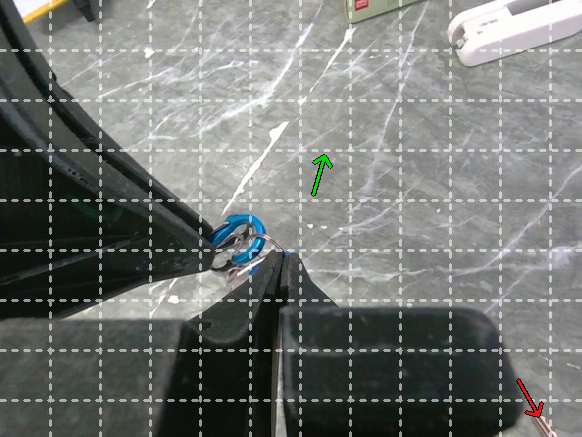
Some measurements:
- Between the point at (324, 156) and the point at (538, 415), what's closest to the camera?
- the point at (538, 415)
